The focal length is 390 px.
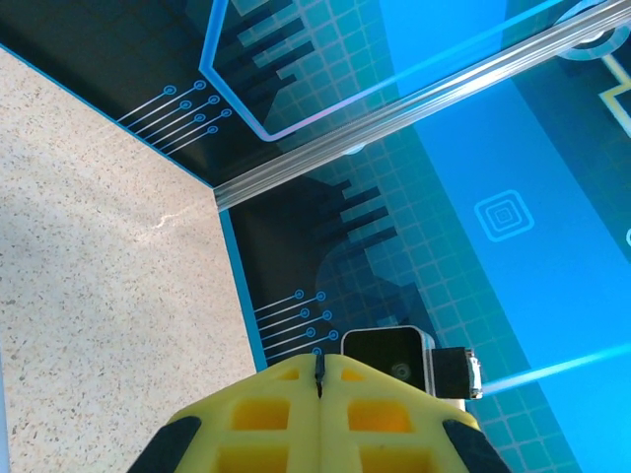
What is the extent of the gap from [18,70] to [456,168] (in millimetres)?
641

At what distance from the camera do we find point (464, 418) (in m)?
0.06

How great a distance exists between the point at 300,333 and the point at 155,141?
41.7cm

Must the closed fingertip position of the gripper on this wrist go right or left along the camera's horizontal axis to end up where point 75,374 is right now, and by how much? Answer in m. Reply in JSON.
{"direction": "left", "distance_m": 0.211}

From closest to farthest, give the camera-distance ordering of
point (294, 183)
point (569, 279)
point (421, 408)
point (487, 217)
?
point (421, 408), point (569, 279), point (487, 217), point (294, 183)

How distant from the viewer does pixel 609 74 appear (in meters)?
0.64

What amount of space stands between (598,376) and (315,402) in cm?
64.3

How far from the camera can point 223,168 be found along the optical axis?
2.489ft

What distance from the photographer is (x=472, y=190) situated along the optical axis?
66.8 cm

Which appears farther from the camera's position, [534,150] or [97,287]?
[534,150]

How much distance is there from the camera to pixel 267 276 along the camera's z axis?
75.7 centimetres

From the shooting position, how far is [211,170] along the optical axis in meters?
0.75

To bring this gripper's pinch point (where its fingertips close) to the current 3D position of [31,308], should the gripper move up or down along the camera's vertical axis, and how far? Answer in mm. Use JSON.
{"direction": "down", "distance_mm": 27}

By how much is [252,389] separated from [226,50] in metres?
0.54

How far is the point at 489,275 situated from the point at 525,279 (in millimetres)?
52

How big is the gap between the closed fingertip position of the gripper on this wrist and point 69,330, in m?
0.34

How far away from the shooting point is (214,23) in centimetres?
48.1

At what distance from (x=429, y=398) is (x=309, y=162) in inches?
28.59

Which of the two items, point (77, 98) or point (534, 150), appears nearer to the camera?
point (77, 98)

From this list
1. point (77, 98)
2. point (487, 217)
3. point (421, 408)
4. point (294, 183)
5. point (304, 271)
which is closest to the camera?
point (421, 408)

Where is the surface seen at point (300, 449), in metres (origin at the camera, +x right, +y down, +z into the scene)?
(-0.002, 0.031, 0.055)

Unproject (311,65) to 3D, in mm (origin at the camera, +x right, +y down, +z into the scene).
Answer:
(-7, -264, 593)

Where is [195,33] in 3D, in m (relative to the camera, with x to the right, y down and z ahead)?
(-0.153, -0.259, 0.485)

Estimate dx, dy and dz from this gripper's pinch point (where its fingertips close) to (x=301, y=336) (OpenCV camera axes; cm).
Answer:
(-2.7, 14.9, 60.7)

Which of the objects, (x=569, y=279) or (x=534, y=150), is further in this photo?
(x=534, y=150)

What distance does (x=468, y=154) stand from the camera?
2.253ft

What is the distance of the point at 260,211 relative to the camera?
31.54 inches
